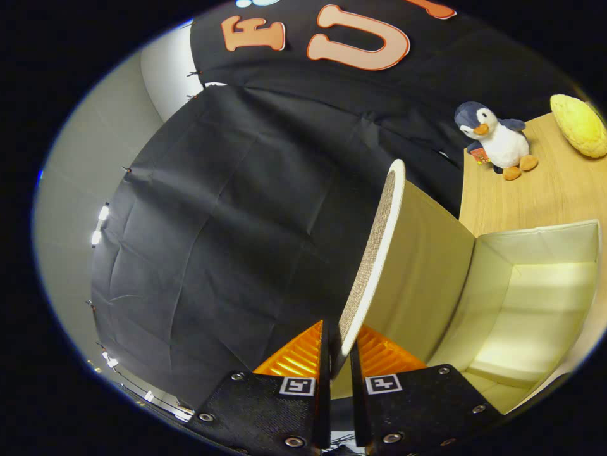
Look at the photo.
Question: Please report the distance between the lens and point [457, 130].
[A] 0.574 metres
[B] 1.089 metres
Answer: [A]

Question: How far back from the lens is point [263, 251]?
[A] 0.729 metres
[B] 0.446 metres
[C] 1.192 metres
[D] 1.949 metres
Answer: [A]

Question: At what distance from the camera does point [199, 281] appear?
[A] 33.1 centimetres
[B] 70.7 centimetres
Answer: [B]

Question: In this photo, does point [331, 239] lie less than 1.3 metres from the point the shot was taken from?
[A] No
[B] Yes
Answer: [B]

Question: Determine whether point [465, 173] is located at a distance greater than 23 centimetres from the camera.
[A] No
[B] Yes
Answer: [B]

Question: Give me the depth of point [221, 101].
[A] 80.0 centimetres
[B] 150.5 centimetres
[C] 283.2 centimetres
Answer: [A]

